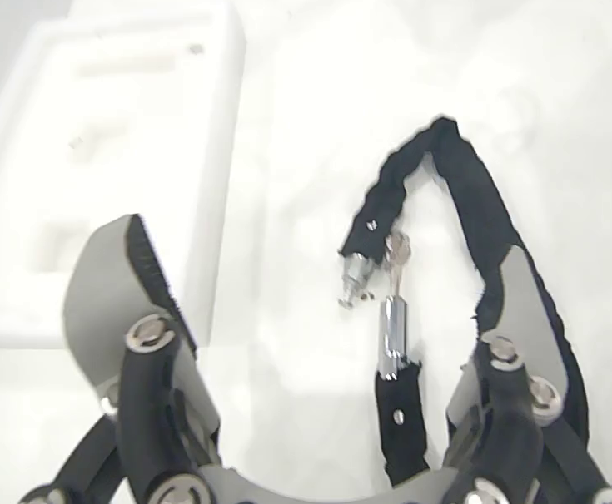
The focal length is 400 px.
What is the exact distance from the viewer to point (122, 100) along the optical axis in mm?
332

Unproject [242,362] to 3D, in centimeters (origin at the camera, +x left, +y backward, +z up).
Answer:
(4.1, -26.6, -7.2)

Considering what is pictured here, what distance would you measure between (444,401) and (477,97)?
0.794 ft

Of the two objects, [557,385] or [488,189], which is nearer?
[557,385]

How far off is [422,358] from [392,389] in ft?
0.100

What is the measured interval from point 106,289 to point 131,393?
29mm

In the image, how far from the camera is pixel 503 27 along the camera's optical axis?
0.344 metres

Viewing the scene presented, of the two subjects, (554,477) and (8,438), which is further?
(8,438)

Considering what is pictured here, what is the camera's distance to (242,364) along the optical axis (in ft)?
0.868

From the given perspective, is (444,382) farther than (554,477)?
Yes

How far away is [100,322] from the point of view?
9.4 cm

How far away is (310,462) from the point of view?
23.6 centimetres

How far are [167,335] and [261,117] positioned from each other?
0.290 metres

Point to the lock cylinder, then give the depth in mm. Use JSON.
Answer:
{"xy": [390, 330], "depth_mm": 251}

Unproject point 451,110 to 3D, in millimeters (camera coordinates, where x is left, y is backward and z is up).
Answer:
(-120, -318, 117)

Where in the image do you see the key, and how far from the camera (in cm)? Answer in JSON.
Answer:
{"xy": [398, 253], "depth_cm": 27.3}

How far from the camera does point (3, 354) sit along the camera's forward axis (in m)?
0.291

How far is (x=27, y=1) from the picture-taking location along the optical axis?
1.556m

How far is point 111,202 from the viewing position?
11.41 inches

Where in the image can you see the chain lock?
(481,213)
